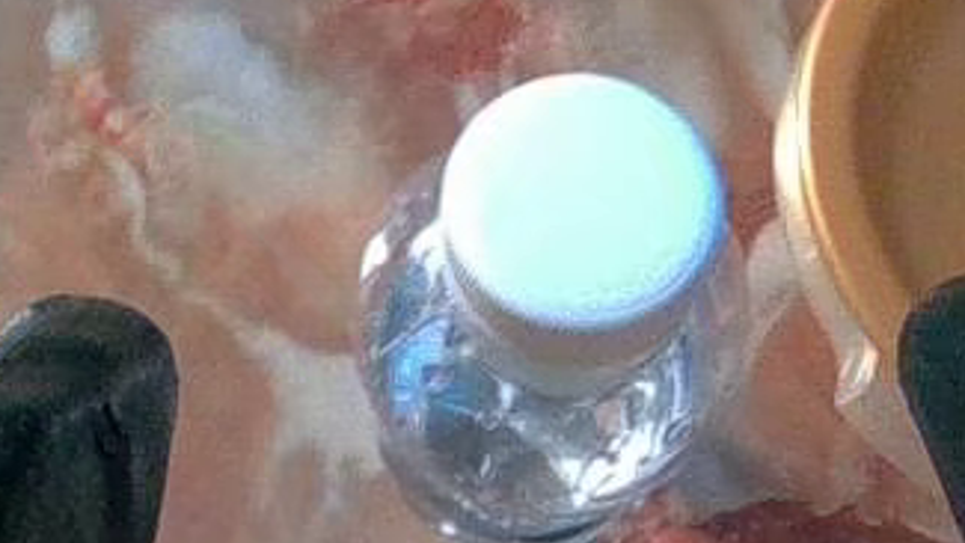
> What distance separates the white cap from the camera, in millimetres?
126
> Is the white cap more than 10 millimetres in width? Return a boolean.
True
